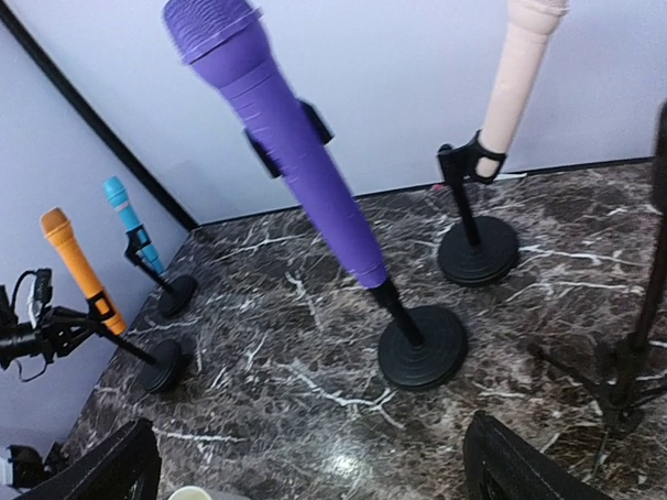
<question>Work out how much the end effector should move sideways and vertically to point at the beige microphone located at (535, 8). Answer in m.</question>
<answer>0.158 m right; 0.159 m up</answer>
<question>How far above or below the gripper's pointing line does the purple microphone located at (219, 36) sit in the in-hand camera? Answer in m.</question>
<answer>0.112 m up</answer>
<question>sideways move needed to align with the purple microphone located at (219, 36)? Answer in m.</question>
<answer>0.044 m left</answer>
<question>Along the gripper's forward direction, how far do the fingertips have left to the beige microphone located at (535, 8)? Answer in m.</question>
<answer>0.189 m</answer>
